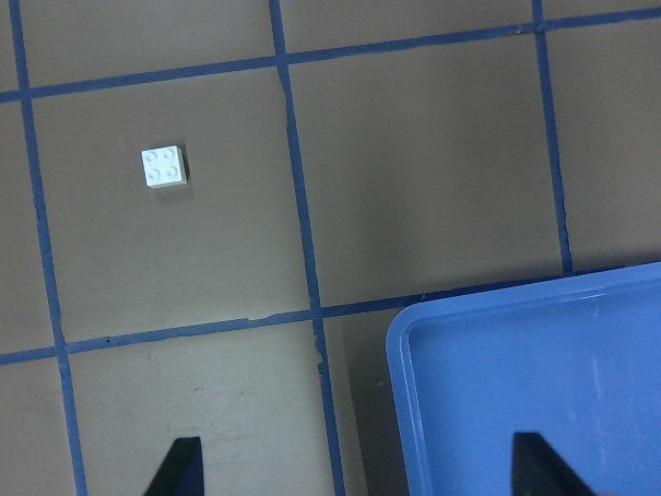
Operator: Would a small rightward shift of the gripper, as seen by the wrist camera, take it away from or toward the white block at (164, 168)?
Robot: away from
Operator: Drag the white block at (164, 168) horizontally toward the nearest side edge of the frame. Which of its sides is at the front, right or left?
Robot: left
